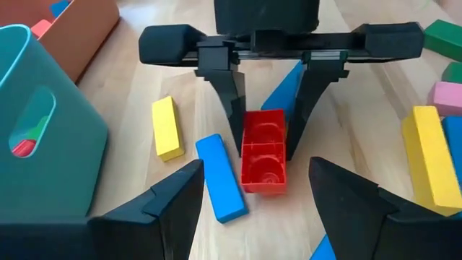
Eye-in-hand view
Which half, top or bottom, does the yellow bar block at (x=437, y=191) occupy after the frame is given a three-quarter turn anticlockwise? bottom
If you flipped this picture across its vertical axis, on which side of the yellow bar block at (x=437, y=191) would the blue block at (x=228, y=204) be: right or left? right
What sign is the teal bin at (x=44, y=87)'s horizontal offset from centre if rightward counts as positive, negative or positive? negative
